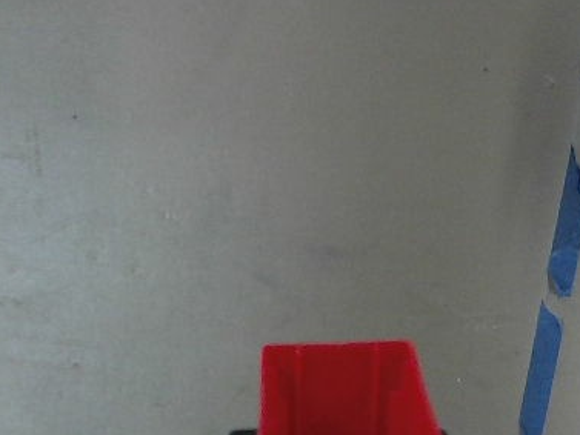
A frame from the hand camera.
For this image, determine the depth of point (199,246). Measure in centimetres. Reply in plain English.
26.6 centimeters, roughly.
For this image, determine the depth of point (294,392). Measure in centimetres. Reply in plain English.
16.4 centimeters, roughly.
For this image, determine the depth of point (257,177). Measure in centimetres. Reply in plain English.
25.6 centimeters, roughly.
